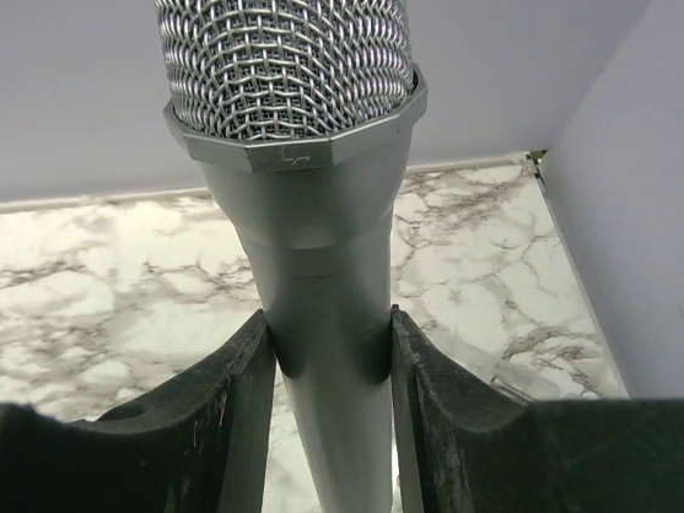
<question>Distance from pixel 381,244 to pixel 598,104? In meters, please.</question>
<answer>About 0.519 meters</answer>
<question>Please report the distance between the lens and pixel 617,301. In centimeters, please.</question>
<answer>About 52.1 centimeters</answer>
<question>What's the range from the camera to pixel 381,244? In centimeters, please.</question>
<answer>About 11.3 centimeters</answer>
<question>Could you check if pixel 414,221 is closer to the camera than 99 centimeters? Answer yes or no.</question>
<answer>Yes</answer>
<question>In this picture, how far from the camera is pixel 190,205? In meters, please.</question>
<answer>About 0.542 meters</answer>
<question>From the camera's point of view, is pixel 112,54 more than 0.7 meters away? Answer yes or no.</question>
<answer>No</answer>
